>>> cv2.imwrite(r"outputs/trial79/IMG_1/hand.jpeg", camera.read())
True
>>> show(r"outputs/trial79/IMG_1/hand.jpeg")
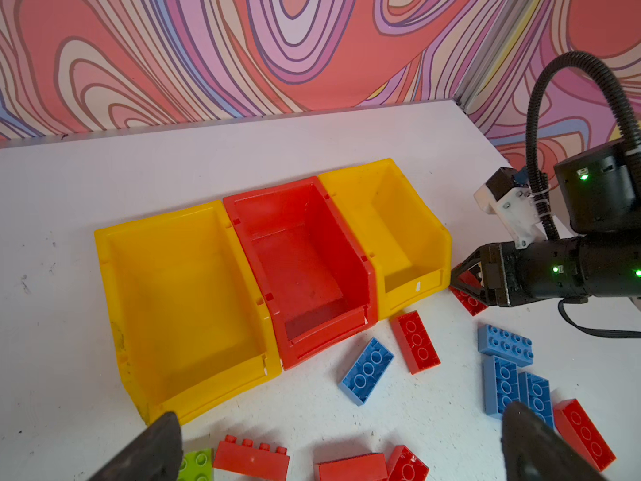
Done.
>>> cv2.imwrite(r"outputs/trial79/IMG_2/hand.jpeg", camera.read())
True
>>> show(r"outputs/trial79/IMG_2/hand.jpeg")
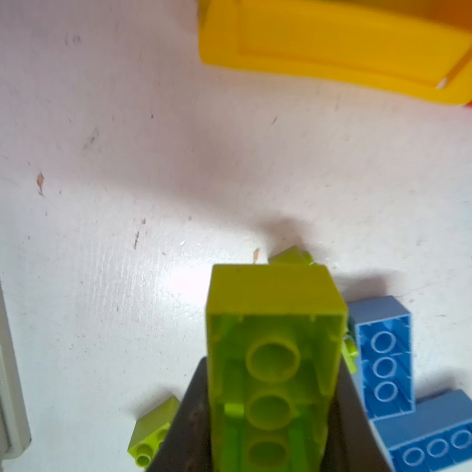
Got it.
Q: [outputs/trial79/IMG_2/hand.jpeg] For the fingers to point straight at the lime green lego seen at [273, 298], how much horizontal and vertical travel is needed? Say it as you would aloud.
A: one centimetre to the right and four centimetres up
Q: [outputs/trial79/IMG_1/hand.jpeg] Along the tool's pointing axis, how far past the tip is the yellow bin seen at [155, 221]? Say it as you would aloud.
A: twenty-three centimetres
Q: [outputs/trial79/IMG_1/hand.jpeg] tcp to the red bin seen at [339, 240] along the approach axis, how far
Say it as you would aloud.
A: twenty-six centimetres
